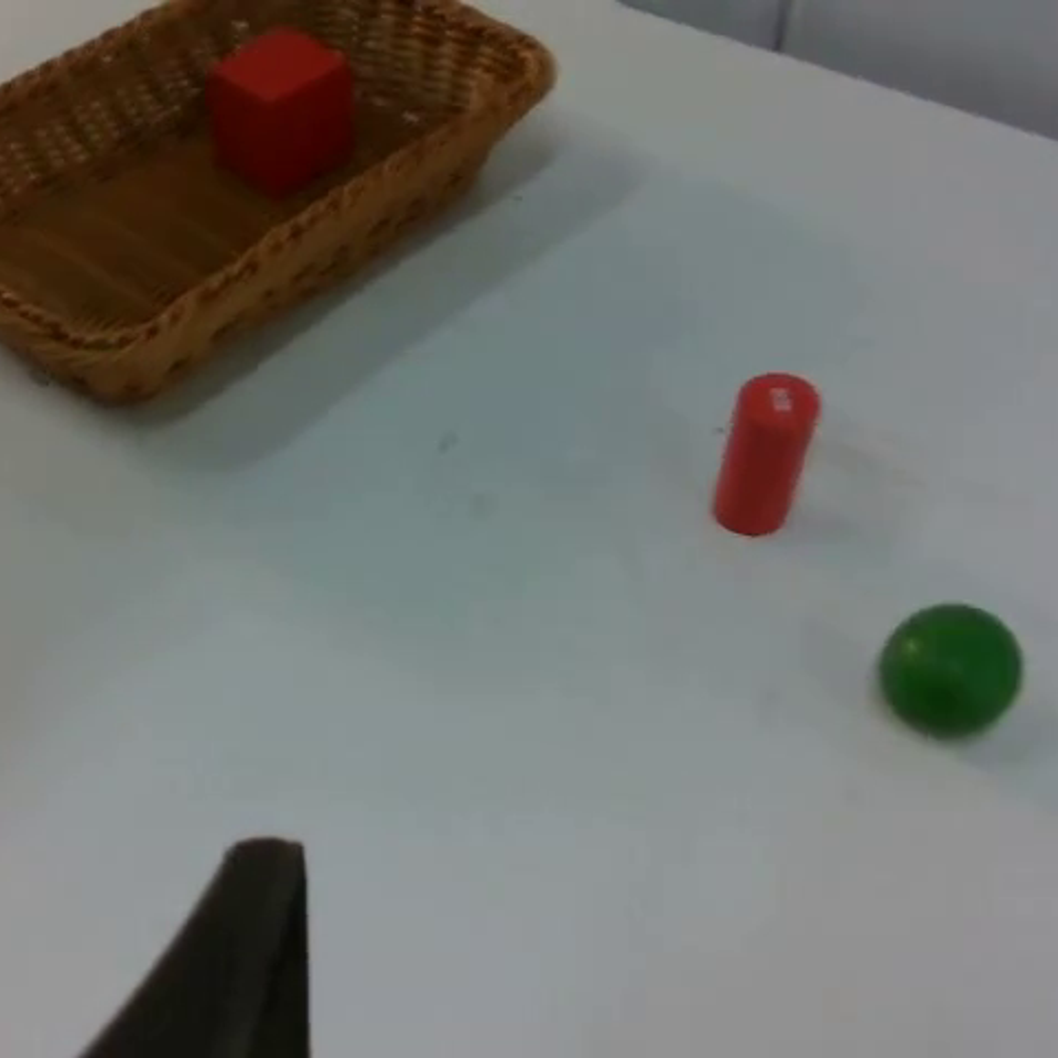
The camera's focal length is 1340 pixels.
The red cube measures 7.4 cm across.
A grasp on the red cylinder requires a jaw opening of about 2.9 cm.
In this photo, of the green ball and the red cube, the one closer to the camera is the green ball.
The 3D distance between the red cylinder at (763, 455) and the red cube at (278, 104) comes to 28.2 cm.
